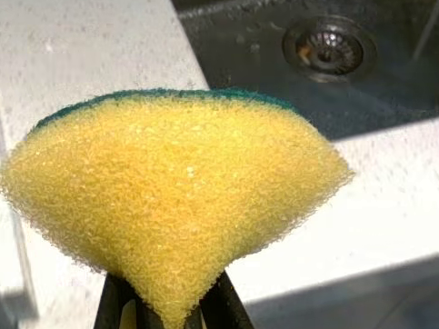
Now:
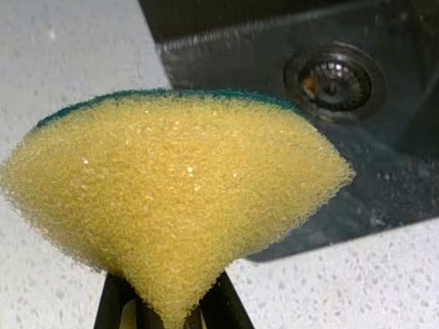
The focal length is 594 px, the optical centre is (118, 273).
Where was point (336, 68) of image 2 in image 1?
[331, 38]
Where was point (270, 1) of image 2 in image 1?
out of view
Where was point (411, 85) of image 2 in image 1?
[399, 52]
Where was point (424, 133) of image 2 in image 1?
[412, 93]
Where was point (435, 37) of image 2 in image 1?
[422, 10]
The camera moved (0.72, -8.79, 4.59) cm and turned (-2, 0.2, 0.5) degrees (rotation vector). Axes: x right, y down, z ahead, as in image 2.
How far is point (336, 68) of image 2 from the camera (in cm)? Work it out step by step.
In image 1: (331, 38)
Lens distortion: small
Corrected for the turn = (331, 38) rotated by (2, -0.2, -0.5) degrees = (330, 12)
Disparity in y = 12 - 68 = -56 px
Pixels from centre = 12 - 273 = -261 px
Depth = (focal length * move down - pixels from centre * move ahead) / disparity = (594 * (-8.79) - (-261) * 4.59) / (-56) = (-5221.26 - (-1197.99)) / (-56) = -4023.27 / (-56) = 71.8 cm
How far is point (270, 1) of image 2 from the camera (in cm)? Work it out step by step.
In image 1: out of view, so can't triangulate
Depth by eye ~ 71.2 cm
